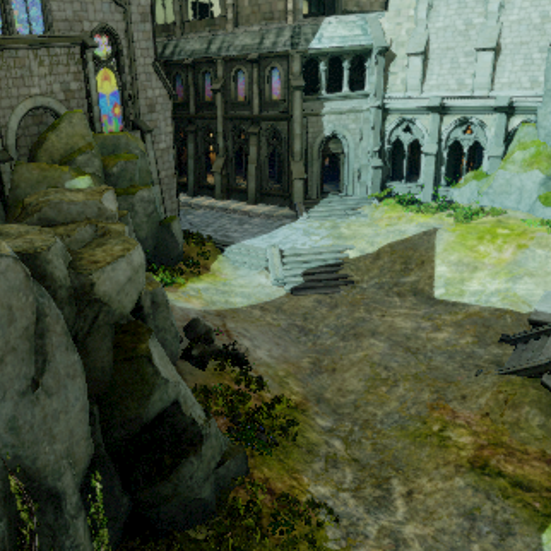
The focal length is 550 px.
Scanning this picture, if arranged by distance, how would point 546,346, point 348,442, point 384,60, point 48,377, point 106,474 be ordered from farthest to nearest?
point 384,60 > point 546,346 > point 348,442 > point 106,474 > point 48,377

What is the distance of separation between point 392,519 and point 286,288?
1271 cm

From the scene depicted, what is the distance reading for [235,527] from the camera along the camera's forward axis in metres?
12.8

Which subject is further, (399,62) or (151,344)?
(399,62)

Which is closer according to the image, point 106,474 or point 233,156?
point 106,474

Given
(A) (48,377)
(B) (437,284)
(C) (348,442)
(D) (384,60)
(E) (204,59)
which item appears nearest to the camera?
(A) (48,377)

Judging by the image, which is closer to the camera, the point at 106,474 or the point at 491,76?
the point at 106,474

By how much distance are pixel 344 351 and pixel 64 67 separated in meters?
17.9

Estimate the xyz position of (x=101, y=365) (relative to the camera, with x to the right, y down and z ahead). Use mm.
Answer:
(-3646, 1866, 10953)

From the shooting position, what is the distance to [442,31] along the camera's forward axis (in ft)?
101

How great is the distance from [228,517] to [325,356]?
905 cm

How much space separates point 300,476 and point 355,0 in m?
32.2

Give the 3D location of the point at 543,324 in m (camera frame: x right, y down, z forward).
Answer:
(8.87, 1.63, 21.07)

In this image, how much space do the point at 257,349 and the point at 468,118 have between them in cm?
1907

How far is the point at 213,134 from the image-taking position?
36.1 m

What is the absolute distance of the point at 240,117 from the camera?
34144mm

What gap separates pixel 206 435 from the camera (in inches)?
504

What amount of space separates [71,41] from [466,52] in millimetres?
20197

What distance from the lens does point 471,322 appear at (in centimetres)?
2245

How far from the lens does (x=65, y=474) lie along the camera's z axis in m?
9.12

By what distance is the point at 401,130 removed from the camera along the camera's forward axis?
3379 cm

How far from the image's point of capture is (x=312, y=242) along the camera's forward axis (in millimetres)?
29228

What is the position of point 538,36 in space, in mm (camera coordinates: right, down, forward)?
(12146, -11498, 28929)
